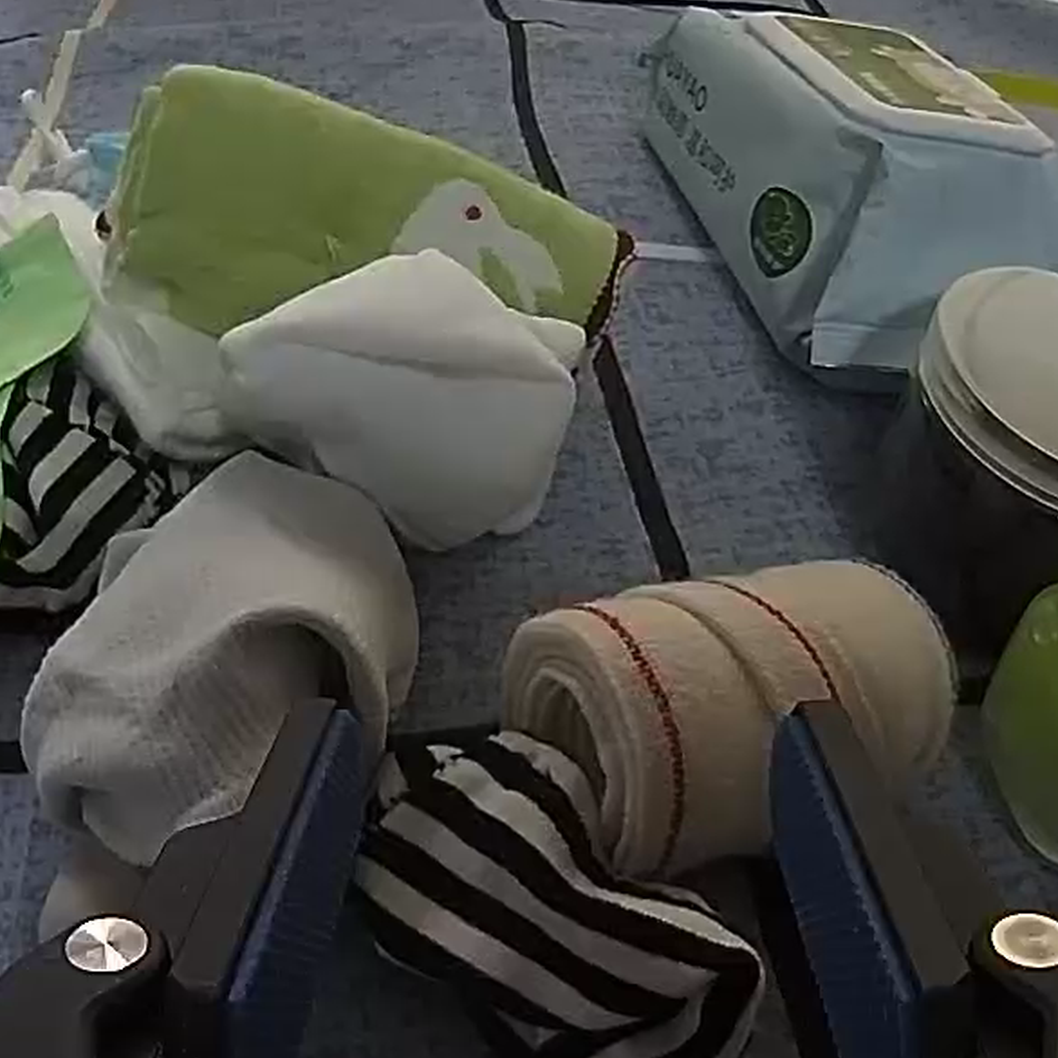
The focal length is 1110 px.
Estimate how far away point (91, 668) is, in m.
0.16
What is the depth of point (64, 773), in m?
0.15
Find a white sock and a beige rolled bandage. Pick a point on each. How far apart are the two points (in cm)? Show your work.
White sock: pixel (421, 394), depth: about 19.4 cm
Beige rolled bandage: pixel (728, 683), depth: about 15.8 cm
Difference in the image plane: about 6.5 cm
Depth difference = 19.4 - 15.8 = 3.6 cm
Distance = sqrt(difference in the image plane^2 + depth difference^2) = sqrt(6.5^2 + 3.6^2) = 7.4 cm
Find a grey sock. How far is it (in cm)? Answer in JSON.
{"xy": [222, 647], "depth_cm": 14.9}
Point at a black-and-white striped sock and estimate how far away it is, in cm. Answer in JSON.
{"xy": [547, 909], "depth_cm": 14.1}
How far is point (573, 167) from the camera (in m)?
0.35
